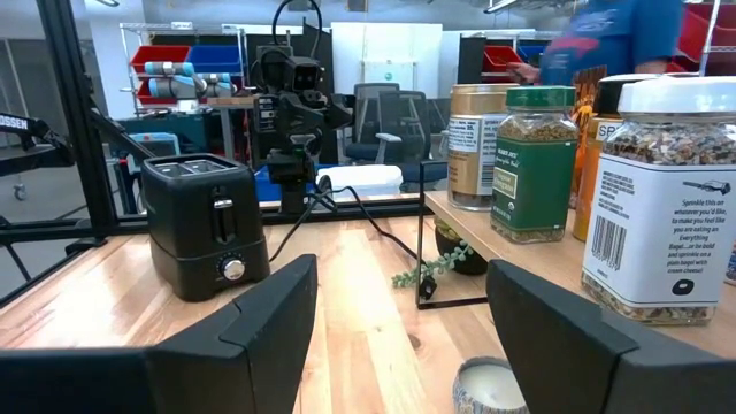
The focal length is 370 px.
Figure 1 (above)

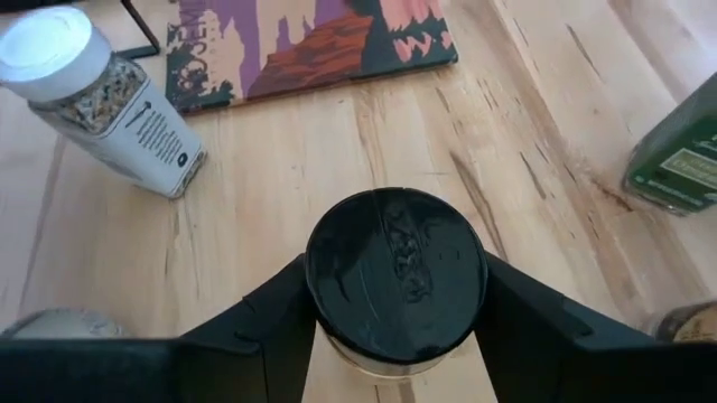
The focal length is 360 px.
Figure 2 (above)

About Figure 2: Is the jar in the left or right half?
left
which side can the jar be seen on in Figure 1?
right
